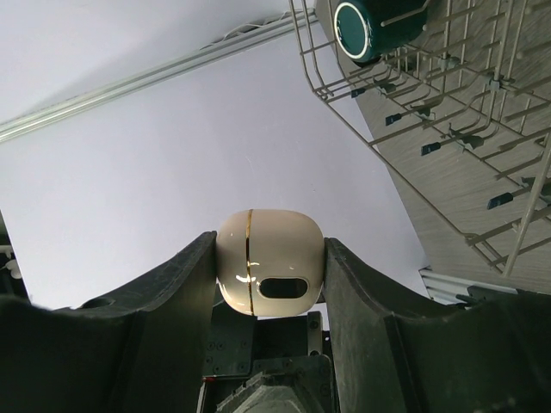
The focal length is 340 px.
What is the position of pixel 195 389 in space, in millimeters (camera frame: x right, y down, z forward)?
(-25, 56, 102)

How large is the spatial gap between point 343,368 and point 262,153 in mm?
797

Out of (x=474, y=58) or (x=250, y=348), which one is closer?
(x=250, y=348)

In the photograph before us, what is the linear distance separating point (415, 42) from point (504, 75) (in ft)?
0.467

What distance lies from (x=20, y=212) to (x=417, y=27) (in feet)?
3.145

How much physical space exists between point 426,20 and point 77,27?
0.644 m

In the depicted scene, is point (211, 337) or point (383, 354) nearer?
point (383, 354)

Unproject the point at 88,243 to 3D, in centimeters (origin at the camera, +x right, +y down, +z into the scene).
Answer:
(-47.2, 9.5, 83.9)

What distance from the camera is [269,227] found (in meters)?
0.134

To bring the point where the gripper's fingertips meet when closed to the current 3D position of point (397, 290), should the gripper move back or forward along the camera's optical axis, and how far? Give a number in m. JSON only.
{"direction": "back", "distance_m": 0.063}

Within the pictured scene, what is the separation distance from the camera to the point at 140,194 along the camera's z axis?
0.853 meters

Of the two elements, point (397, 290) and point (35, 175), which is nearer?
point (397, 290)

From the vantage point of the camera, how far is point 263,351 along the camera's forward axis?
229 mm

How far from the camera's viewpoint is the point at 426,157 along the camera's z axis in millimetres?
611

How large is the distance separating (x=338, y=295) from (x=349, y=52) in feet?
1.414

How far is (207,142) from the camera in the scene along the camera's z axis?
2.857ft

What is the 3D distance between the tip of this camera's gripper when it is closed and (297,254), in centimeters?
2.1

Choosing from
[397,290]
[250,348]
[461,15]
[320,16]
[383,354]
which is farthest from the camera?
[320,16]

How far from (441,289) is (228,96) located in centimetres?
70.1

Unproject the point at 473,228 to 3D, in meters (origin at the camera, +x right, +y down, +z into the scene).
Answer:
(0.326, 0.037, 0.554)

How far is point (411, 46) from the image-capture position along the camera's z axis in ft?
1.546

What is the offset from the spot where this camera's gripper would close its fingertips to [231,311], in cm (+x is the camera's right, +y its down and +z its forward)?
(-3.0, 5.7, 9.0)

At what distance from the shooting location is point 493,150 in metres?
0.443

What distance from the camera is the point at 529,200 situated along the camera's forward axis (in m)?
0.204

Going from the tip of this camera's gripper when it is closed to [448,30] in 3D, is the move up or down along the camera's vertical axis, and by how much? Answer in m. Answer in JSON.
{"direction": "up", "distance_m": 0.225}

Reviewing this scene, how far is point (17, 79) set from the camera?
0.734 meters

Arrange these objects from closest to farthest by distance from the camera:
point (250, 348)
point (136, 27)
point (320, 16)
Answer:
point (250, 348)
point (136, 27)
point (320, 16)
